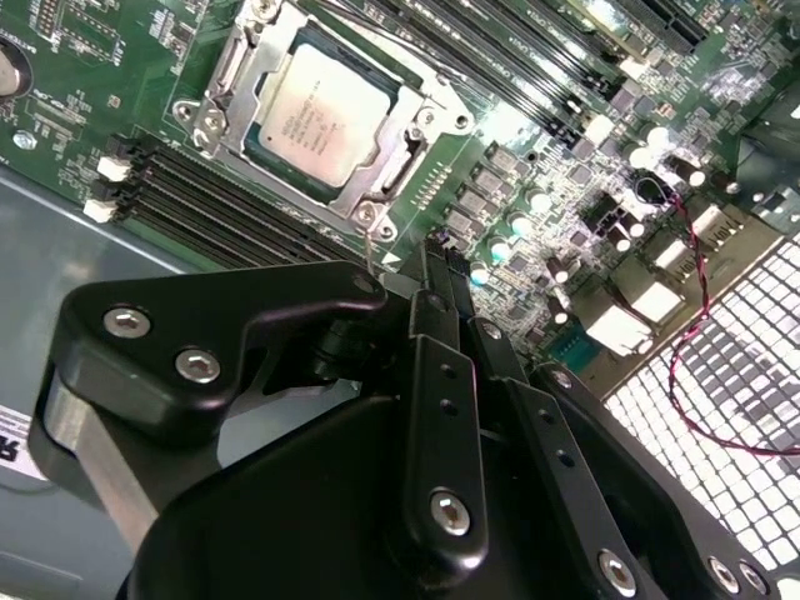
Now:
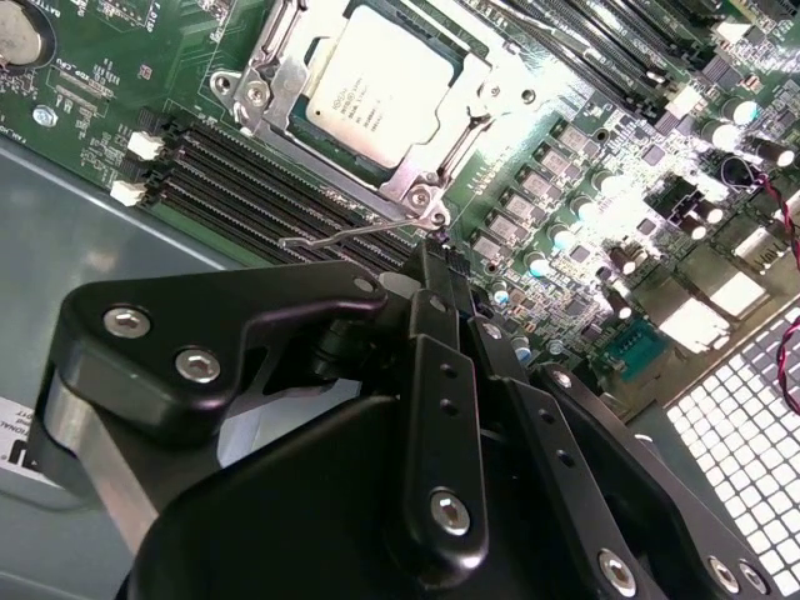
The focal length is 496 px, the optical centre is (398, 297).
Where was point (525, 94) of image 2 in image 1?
[460, 119]
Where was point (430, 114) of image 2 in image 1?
[371, 139]
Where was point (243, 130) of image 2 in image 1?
[203, 153]
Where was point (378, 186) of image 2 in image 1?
[326, 204]
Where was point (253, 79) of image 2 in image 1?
[210, 108]
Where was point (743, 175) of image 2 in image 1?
[657, 194]
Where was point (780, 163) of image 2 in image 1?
[692, 182]
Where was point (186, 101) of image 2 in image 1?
[152, 127]
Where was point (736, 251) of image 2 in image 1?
[658, 262]
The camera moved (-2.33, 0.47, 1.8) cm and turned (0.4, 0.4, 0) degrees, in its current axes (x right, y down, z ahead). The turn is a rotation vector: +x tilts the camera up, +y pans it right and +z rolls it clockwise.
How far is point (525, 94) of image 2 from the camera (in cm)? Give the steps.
Match in image 1: (460, 119)
Lens distortion: small
Corrected for the turn = (460, 119) rotated by (-0.4, -0.4, 0) degrees = (456, 123)
Disparity in x = 456 − 525 = -69 px
Pixels from centre = 456 − 398 = 58 px
Depth = (focal length × move right − pixels from centre × move ahead) ÷ disparity = (496 × (-2.33) − 58 × 1.8) ÷ (-69) = (-1155.68 − 104.4) ÷ (-69) = -1260.08 ÷ (-69) = 18.3 cm
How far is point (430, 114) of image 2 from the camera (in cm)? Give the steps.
Match in image 1: (371, 139)
Lens distortion: small
Corrected for the turn = (371, 139) rotated by (-0.4, -0.4, 0) degrees = (368, 143)
Disparity in x = 368 − 430 = -62 px
Pixels from centre = 368 − 398 = -30 px
Depth = (focal length × move right − pixels from centre × move ahead) ÷ disparity = (496 × (-2.33) − (-30) × 1.8) ÷ (-62) = (-1155.68 − (-54)) ÷ (-62) = -1101.68 ÷ (-62) = 17.8 cm
